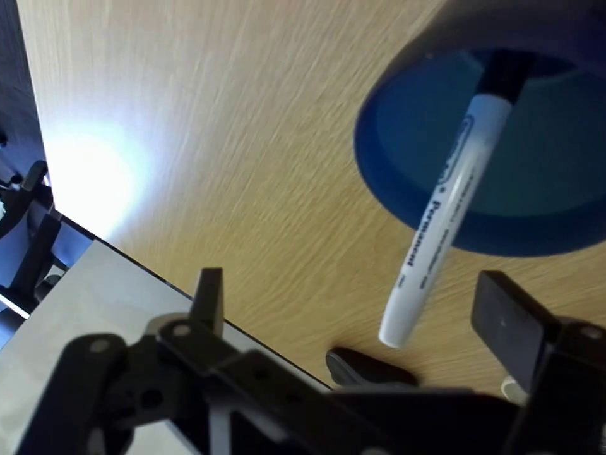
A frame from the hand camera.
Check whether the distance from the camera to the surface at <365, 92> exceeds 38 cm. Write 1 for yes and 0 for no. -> 0
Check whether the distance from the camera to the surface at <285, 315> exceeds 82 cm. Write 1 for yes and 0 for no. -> 0
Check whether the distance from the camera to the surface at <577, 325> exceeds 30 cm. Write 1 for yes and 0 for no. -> 0
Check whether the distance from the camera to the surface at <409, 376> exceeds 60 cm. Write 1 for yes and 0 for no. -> 0
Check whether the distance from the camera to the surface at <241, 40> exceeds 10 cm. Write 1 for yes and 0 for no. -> 1
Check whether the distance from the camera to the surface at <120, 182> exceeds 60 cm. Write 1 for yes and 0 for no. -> 0
